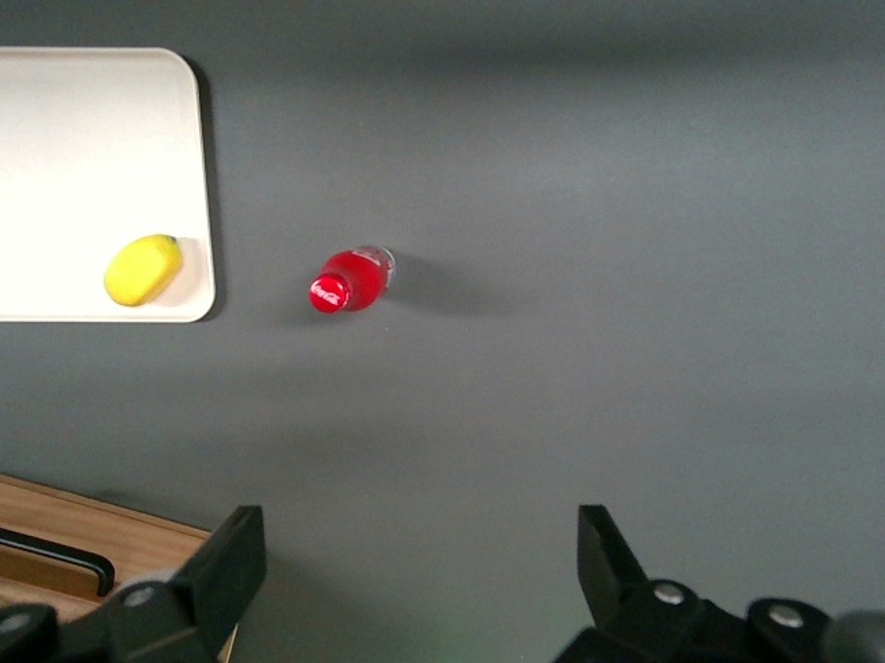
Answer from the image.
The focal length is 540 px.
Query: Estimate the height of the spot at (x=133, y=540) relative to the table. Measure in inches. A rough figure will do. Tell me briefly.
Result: It's 2 inches up.
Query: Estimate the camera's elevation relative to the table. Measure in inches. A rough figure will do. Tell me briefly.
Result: The camera is at 22 inches.
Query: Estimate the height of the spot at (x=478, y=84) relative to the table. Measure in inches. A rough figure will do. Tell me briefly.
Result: Its height is 0 inches.
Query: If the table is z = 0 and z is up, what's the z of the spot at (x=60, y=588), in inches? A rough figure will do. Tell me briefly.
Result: Its height is 5 inches.
